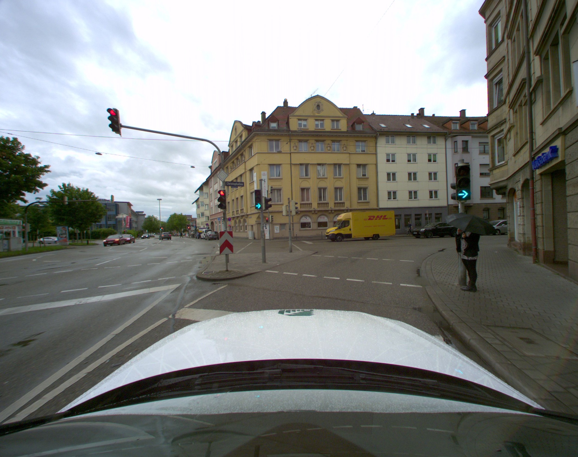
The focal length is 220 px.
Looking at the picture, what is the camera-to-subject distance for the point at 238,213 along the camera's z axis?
34.2m

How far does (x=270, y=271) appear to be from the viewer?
7499 mm

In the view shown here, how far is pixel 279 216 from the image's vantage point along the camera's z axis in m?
28.4

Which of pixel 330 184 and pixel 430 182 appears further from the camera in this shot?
pixel 430 182

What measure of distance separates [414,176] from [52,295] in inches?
1403

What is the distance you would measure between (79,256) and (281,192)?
20.1 metres

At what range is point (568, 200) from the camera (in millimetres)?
5168

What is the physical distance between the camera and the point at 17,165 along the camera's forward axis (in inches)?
721

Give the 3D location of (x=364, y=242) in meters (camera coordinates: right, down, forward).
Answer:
(6.17, 1.26, 18.82)

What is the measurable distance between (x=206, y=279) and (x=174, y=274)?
179 centimetres

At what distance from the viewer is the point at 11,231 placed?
35.2 m

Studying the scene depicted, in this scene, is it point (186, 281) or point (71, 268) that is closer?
point (186, 281)

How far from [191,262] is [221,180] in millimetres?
4043

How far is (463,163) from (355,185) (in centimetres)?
2518

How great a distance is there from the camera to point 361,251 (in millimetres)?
12554

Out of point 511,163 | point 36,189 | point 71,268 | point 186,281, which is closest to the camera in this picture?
point 186,281

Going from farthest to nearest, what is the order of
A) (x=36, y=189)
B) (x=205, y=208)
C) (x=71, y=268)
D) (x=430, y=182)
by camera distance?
(x=205, y=208), (x=430, y=182), (x=36, y=189), (x=71, y=268)

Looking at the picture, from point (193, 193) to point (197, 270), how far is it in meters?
65.3

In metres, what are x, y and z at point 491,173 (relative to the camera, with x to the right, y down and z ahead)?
(11.83, -3.17, 12.87)

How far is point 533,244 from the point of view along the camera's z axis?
762 cm

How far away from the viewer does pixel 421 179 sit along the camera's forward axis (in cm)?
3064

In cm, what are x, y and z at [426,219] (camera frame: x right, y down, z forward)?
(2185, -134, 3532)

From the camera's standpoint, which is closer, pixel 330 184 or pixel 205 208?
pixel 330 184
